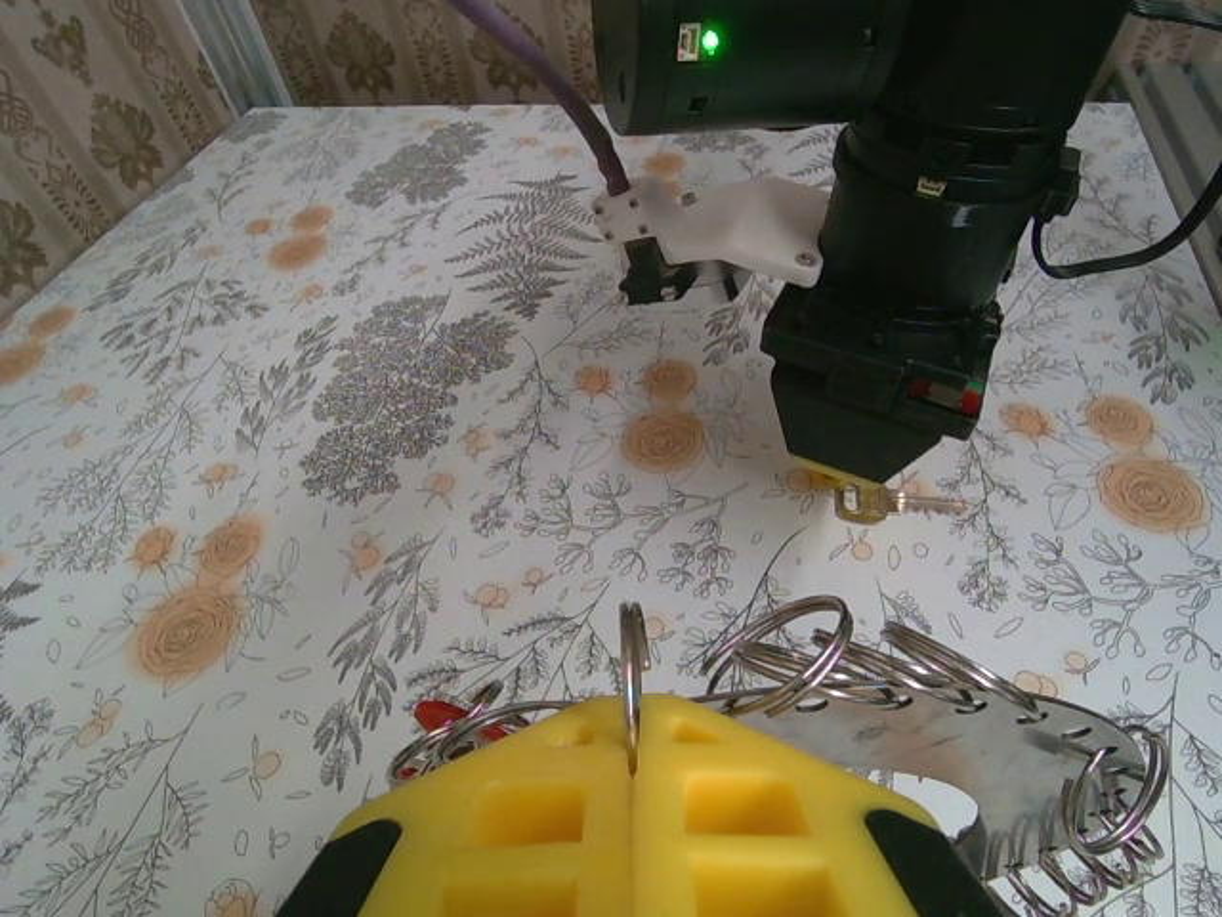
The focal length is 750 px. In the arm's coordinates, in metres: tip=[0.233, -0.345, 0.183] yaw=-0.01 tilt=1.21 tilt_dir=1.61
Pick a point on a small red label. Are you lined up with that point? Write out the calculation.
Small red label: pixel (949, 396)
Spot straight below the gripper: below the picture
Offset right in the picture ≈ 0.087 m
Offset up in the picture ≈ 0.121 m
Picture right, in the arm's axes = (cos(yaw), sin(yaw)) = (cos(-0.01), sin(-0.01)) = (1.000, -0.010)
Picture up, in the arm's axes = (-sin(yaw), cos(yaw)) = (0.010, 1.000)
Move = offset right × picture right + offset up × picture up = 0.087 × (1.000, -0.010) + 0.121 × (0.010, 1.000) = (0.088, 0.120) m
New position = tip + move = (0.233, -0.345) + (0.088, 0.120) = (0.321, -0.225) m
Length of the move = √(0.088² + 0.120²) = 0.149 m
Lined up (within 0.02 m)? 0.149 ≥ 0.02, so no
